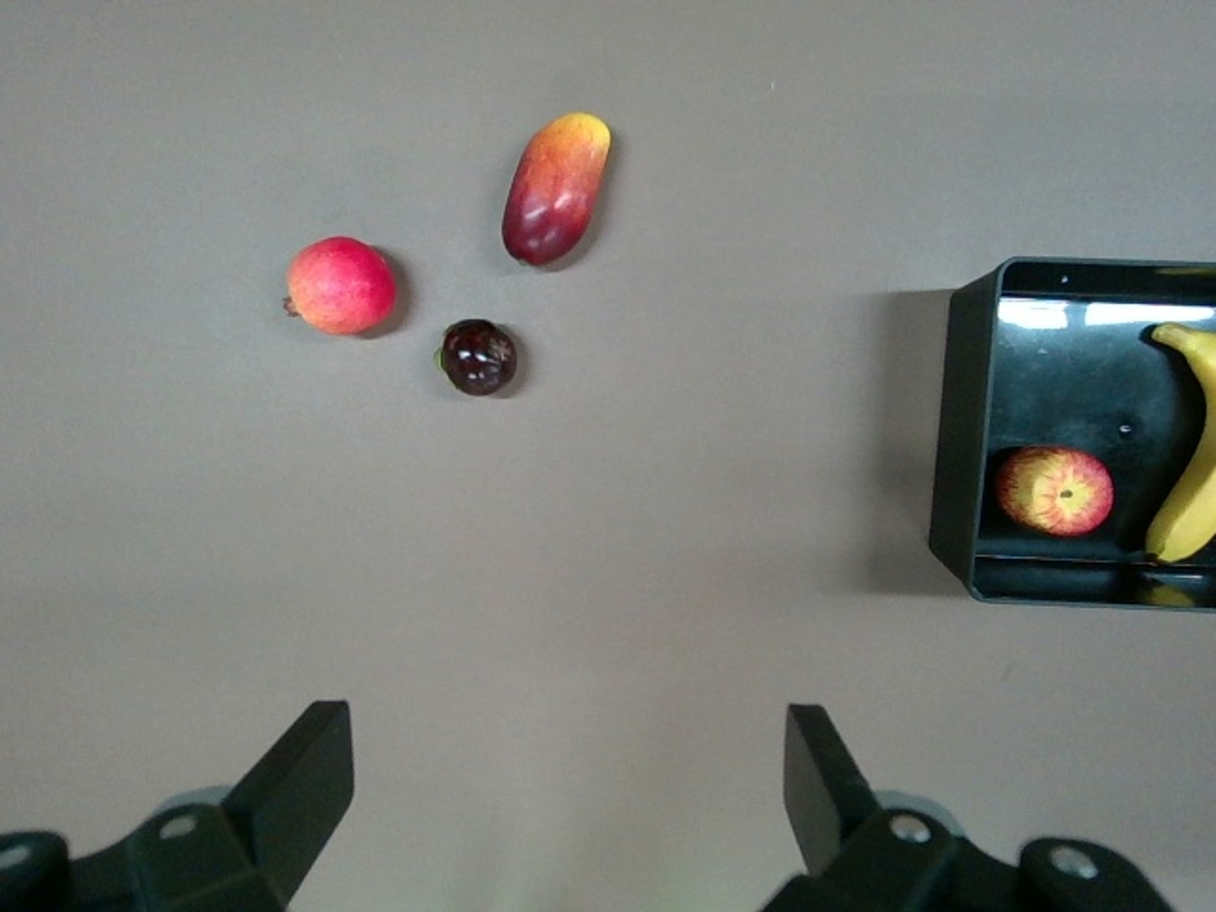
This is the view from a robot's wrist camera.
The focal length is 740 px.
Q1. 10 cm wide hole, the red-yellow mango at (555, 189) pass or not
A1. Yep

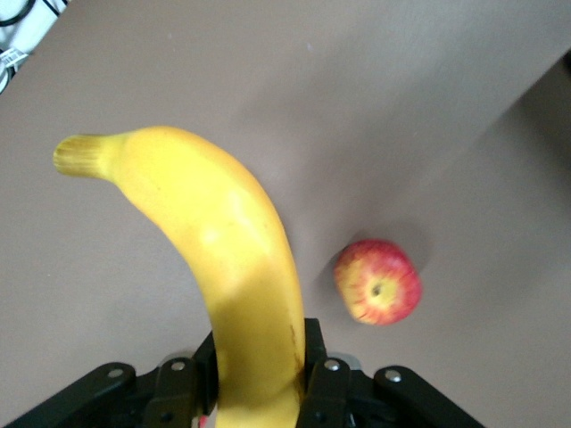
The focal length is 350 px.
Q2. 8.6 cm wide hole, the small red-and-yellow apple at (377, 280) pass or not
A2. Yep

